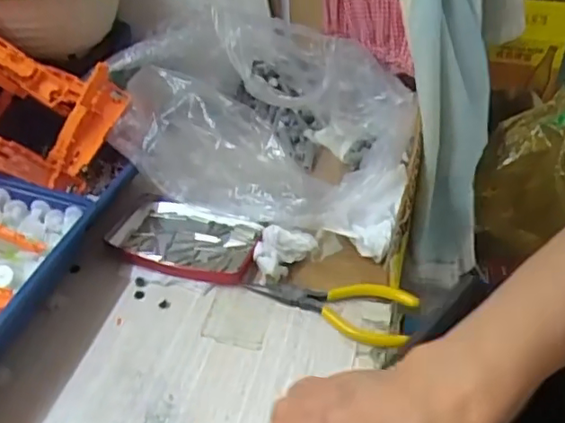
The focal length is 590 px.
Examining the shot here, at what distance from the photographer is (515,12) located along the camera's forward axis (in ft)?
1.699

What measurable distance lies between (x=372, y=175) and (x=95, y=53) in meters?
0.324

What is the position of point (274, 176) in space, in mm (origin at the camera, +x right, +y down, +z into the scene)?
(-6, -28, 464)

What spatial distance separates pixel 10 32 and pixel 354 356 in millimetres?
416

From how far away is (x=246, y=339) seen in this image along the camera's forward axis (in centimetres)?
41.2

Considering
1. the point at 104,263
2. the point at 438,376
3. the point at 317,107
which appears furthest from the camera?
the point at 317,107

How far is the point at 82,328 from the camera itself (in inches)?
17.27

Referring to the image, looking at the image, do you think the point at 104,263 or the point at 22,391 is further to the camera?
the point at 104,263

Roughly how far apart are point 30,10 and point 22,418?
0.334 metres

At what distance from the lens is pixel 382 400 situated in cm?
24.6

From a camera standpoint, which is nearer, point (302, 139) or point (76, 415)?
point (76, 415)

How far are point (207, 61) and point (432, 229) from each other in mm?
264

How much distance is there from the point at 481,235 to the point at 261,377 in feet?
1.968

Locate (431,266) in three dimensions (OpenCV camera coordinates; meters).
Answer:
(0.135, 0.049, 0.527)

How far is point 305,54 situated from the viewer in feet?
1.898

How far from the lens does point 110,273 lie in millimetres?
465

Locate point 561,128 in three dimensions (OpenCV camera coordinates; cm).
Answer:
(42.9, -12.7, 89.2)

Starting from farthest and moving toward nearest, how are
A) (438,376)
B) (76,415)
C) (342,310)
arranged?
(342,310)
(76,415)
(438,376)

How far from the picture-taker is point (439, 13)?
1.435 ft

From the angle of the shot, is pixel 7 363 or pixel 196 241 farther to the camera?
pixel 196 241

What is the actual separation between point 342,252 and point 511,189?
1.587ft

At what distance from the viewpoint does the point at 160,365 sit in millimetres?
394

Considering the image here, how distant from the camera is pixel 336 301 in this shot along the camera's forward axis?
0.432 metres
